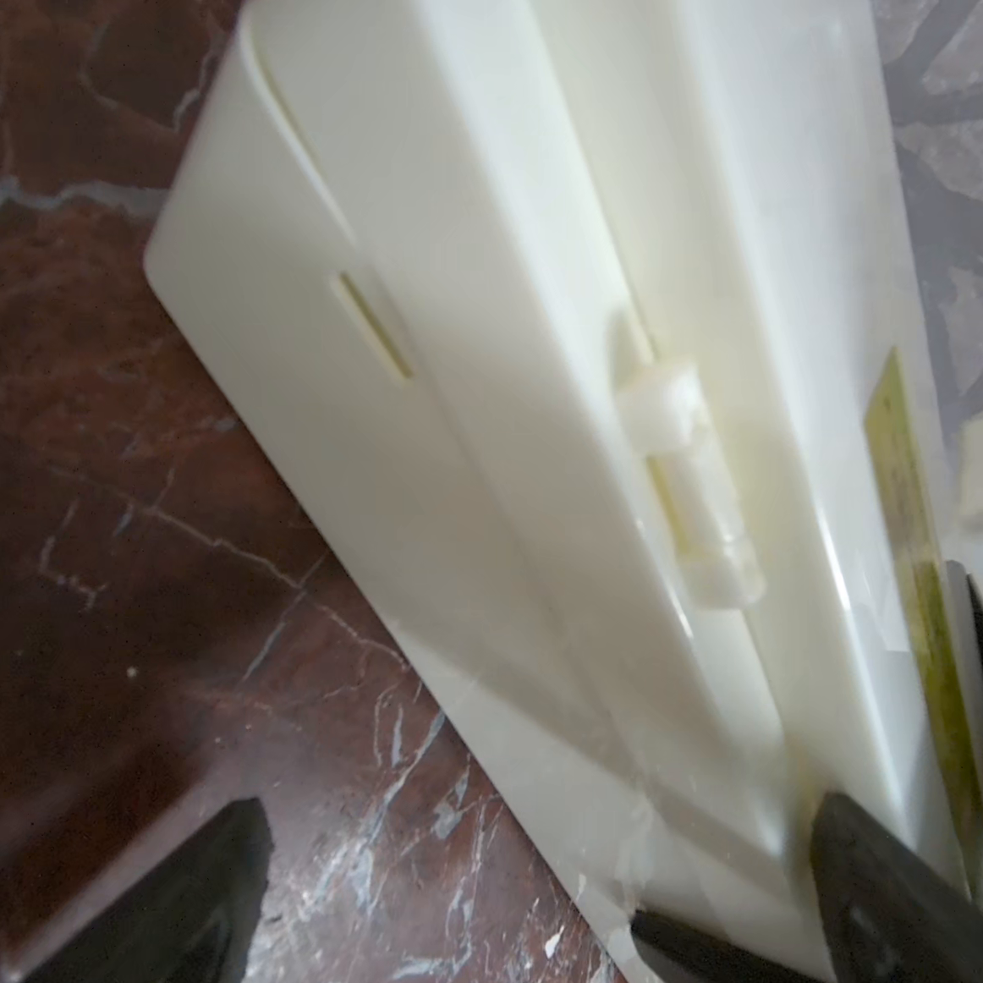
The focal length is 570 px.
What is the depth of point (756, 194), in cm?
6.2
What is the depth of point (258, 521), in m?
0.116
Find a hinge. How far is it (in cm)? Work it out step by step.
Pixel: (684, 491)
Edge pixels: (648, 366), (728, 608)
Size in the image = sqrt((728 - 648)^2 + (608 - 366)^2) = 255 px
Physical size ≈ 3.3 cm
Depth = focal length * physical size / size in the image = 570 * 3.3 / 255 = 7.4 cm
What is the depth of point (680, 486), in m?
0.071
